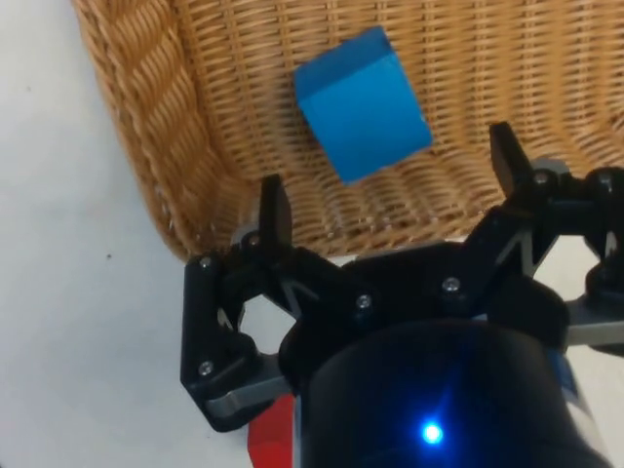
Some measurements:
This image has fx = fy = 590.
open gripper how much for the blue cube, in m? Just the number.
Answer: 0.048
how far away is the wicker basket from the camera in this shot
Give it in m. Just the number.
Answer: 0.272
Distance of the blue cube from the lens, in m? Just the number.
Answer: 0.269
